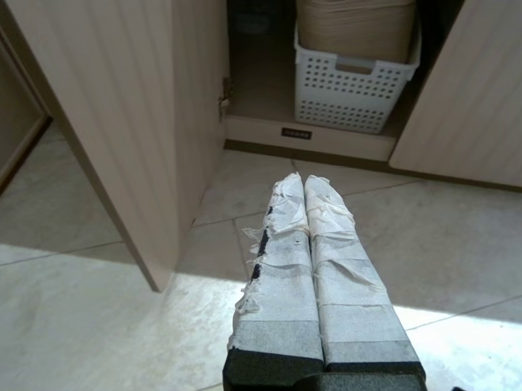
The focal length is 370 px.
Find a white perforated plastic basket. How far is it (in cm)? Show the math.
Location: (344, 99)
Endpoints: (296, 82), (408, 81)
Size in the image = sqrt((408 - 296)^2 + (82 - 81)^2) = 112 px
Physical size ≈ 23.6 cm
Distance = focal length * physical size / size in the image = 370 * 23.6 / 112 = 78.0 cm
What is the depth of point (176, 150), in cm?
60.3
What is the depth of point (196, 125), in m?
0.67
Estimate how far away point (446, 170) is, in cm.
87.2
